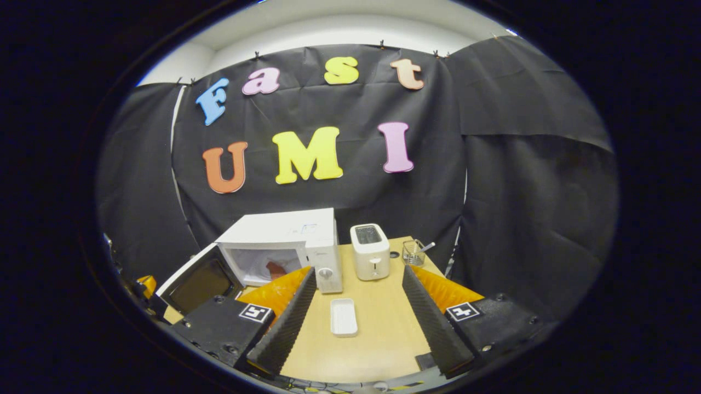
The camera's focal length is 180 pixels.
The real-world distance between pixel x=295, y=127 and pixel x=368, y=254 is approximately 31.2 inches.
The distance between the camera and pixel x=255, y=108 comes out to 28.8 inches.
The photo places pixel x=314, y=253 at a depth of 18.4 inches.
